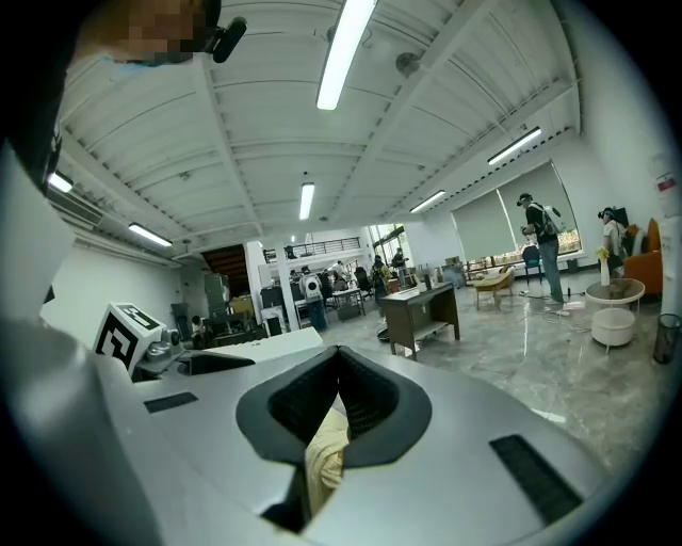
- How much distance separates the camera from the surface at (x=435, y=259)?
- 179.3 inches
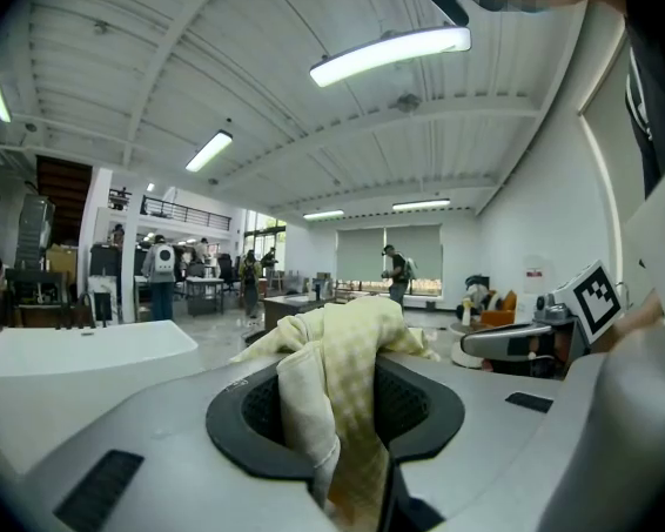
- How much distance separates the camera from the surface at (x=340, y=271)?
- 219.4 inches
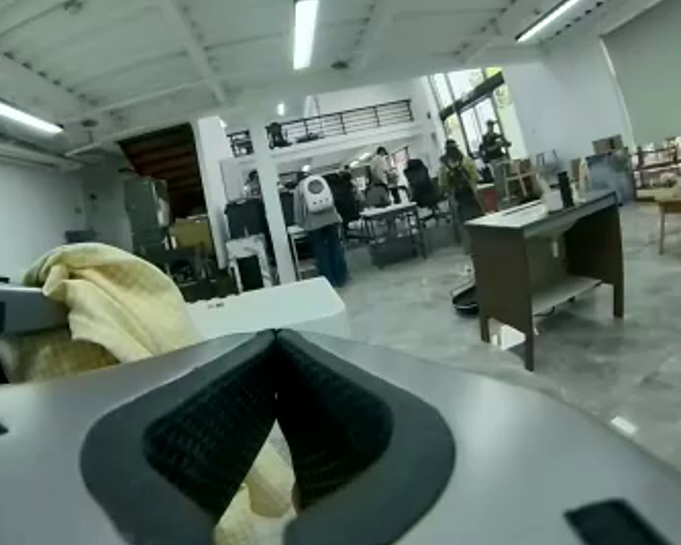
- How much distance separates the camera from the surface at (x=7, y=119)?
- 80.5 inches
